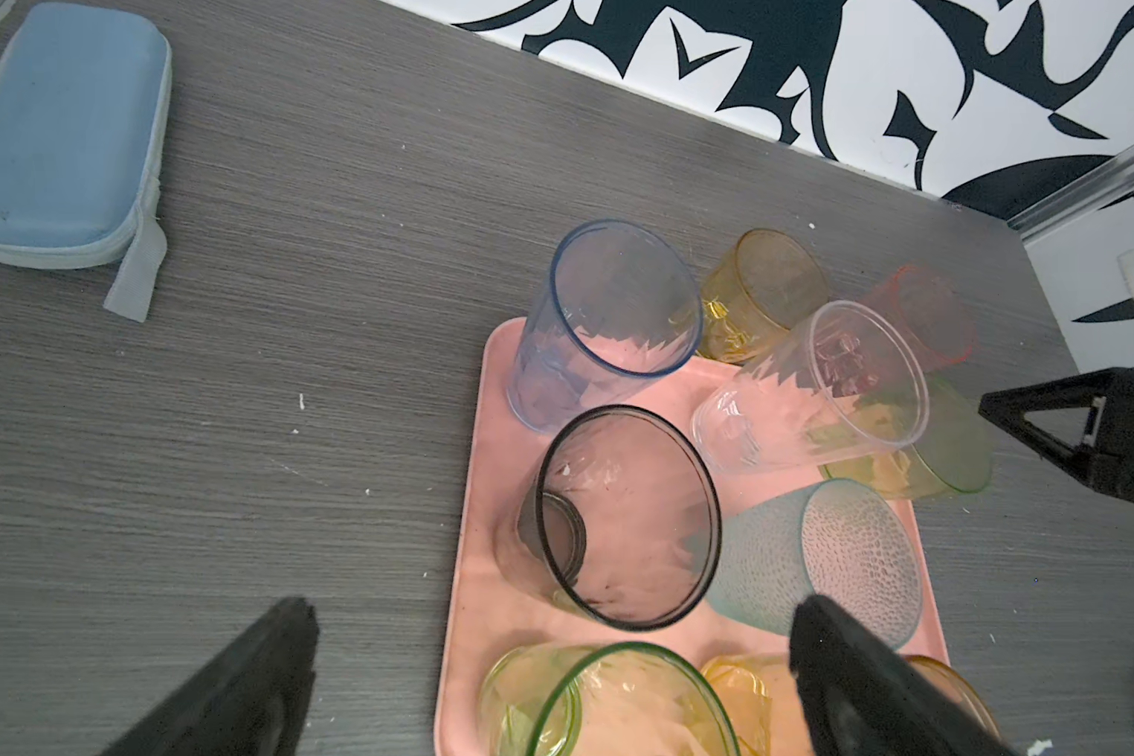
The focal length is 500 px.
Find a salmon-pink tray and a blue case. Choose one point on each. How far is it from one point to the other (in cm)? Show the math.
Salmon-pink tray: at (499, 620), depth ≈ 30.0 cm
Blue case: at (58, 181), depth ≈ 27.9 cm
Gap across the image ≈ 34.4 cm
Depth gap = 30.0 − 27.9 = 2.1 cm
Total distance = √(gap across the image² + depth gap²) = √(34.4² + 2.1²) = 34.5 cm
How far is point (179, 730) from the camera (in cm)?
6.3
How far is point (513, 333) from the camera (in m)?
0.376
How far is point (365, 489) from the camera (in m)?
0.306
